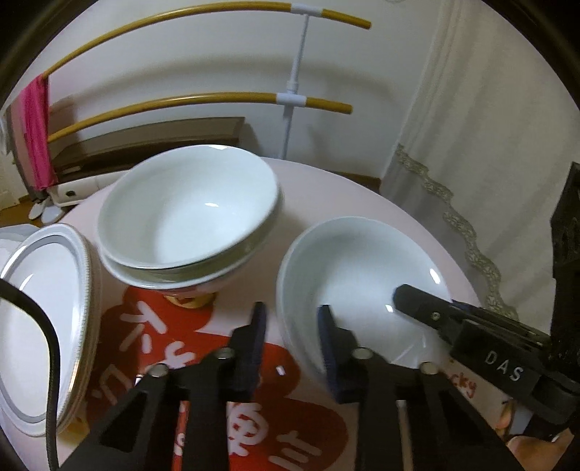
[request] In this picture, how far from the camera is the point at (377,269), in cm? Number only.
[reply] 15.1
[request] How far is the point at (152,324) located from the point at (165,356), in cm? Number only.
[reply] 2.8
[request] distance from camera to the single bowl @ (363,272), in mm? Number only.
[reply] 153
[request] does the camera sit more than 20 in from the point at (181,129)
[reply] yes
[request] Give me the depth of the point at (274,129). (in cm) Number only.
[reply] 121.0
